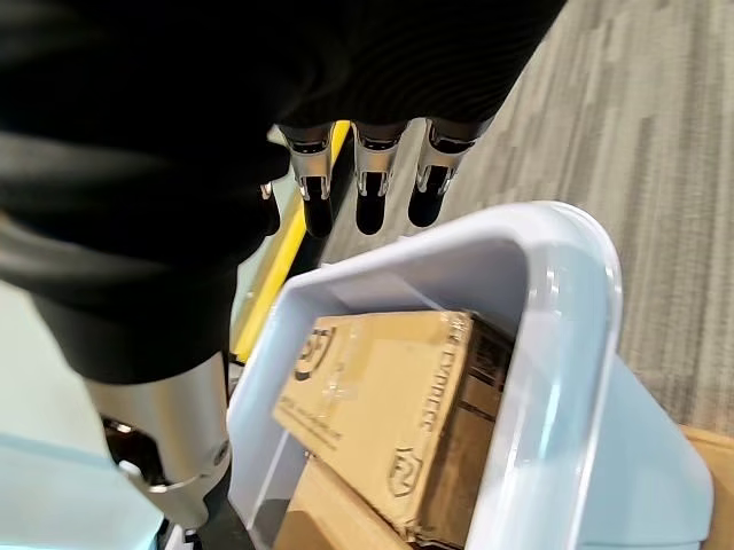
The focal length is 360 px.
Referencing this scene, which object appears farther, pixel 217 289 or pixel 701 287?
pixel 701 287

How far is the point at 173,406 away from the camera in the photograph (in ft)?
0.27

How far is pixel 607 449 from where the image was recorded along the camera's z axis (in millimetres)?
187

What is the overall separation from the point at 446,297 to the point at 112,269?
0.21 m

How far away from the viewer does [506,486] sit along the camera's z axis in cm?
12.2

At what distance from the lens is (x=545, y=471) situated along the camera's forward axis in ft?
0.39

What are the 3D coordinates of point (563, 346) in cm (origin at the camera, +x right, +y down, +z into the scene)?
(7.8, 2.0, 13.2)

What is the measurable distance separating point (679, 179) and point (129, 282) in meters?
0.76

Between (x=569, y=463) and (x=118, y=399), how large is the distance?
13.3 centimetres

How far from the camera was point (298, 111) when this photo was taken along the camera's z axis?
0.264 feet

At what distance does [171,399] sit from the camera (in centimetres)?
7.9

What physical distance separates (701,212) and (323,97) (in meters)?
0.69

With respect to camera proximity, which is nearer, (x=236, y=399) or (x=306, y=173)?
(x=306, y=173)

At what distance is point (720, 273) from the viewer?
475 millimetres

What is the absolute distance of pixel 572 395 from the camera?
4.94 inches

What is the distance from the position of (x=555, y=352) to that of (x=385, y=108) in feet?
0.35

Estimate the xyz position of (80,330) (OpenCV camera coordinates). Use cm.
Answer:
(-4.7, 0.7, 6.3)

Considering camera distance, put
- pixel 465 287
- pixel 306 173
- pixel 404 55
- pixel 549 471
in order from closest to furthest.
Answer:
pixel 404 55 → pixel 549 471 → pixel 306 173 → pixel 465 287

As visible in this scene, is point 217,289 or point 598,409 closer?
point 217,289

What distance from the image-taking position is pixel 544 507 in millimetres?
115

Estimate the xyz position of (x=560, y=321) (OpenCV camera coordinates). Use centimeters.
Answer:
(7.9, 1.1, 13.6)

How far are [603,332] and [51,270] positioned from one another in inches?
6.36

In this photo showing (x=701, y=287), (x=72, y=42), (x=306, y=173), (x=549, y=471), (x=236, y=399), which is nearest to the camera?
(x=72, y=42)
